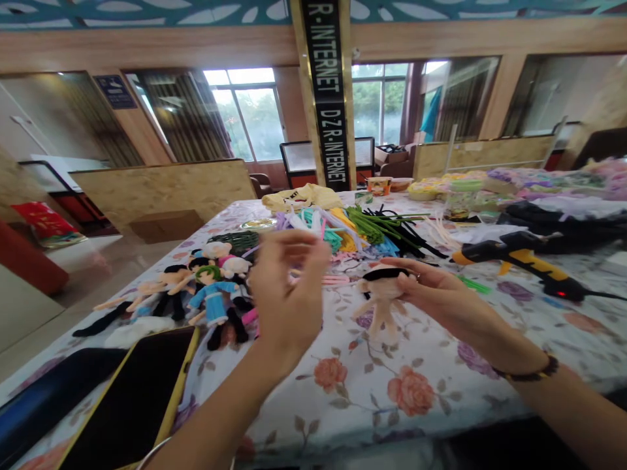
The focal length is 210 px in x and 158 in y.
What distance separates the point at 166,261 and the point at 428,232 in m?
0.75

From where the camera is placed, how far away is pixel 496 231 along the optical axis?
1.365 feet

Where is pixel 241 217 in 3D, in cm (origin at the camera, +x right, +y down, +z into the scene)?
(-30.7, -10.2, 94.8)

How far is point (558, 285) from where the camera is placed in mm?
287

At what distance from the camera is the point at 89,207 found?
3.35 m

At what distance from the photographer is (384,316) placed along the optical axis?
0.25 m

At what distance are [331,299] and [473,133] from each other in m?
3.43

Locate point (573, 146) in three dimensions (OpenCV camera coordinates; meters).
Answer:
(3.443, -1.571, 2.457)

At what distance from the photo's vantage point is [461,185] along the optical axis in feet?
1.90

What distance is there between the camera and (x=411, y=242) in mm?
466

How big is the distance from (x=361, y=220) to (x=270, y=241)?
0.43 m

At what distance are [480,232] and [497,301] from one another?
247mm

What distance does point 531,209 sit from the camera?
40.6cm

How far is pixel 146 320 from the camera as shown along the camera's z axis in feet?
1.14

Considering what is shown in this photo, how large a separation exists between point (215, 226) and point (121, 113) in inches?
91.39

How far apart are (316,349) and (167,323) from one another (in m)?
0.25

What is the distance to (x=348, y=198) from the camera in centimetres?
108.0

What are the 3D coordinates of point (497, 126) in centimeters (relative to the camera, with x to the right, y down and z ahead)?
(206.0, -162.3, 217.0)
